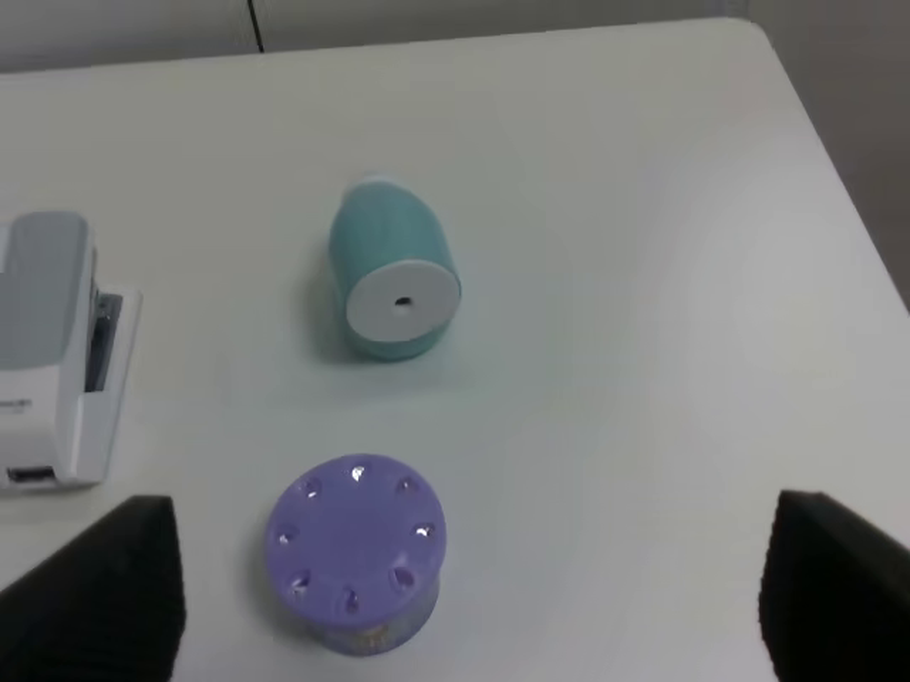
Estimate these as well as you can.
Q1. If the jaws kept going straight ahead, would they pass within 0.03 m of the sharpener?
A1. nope

Q2. Tell me if the container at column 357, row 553 is further right than the fingers.
A2. nope

Q3. On which side, left or right, of the fingers is the stapler?
A3. left

Q4. would 0.6 m of forward travel leave the gripper short of the sharpener
A4. nope

